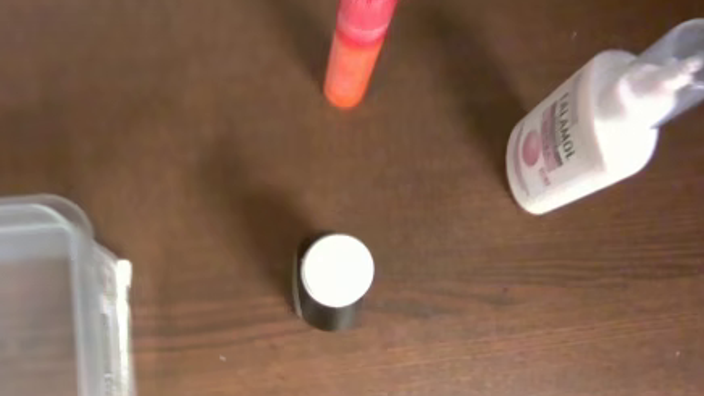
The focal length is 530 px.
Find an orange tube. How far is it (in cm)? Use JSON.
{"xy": [368, 2], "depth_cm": 24.2}
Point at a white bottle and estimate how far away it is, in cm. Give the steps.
Position in the image: (583, 139)
Endpoints: (583, 68), (653, 148)
Size in pixels = √((653 - 583)² + (148 - 68)²) = 106 px
Real size ≈ 5.2 cm
Depth = focal length · real size / size in pixels = 530 · 5.2 / 106 = 26.0 cm
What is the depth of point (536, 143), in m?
0.299
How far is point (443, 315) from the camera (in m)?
0.329
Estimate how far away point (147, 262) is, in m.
0.333
